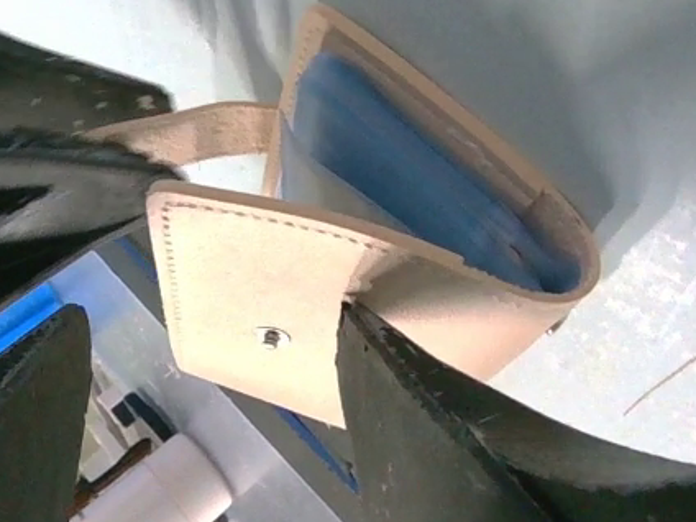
**Question:** Of the spot at pixel <683, 338> and the spot at pixel <161, 452>, which is a longer way from the camera?
**Answer:** spot at pixel <161, 452>

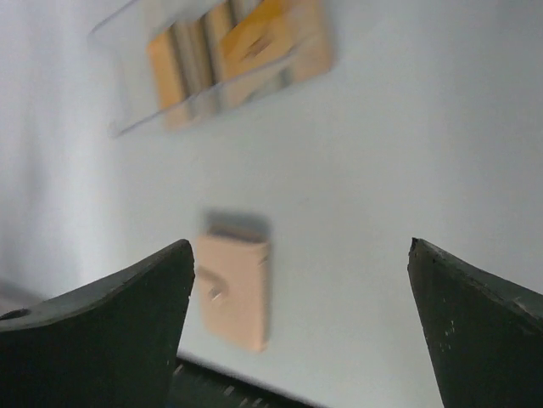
**Question:** Of the spot at pixel <326, 291> and the spot at pixel <501, 313>, which is a longer way from the camera?
**Answer:** spot at pixel <326, 291>

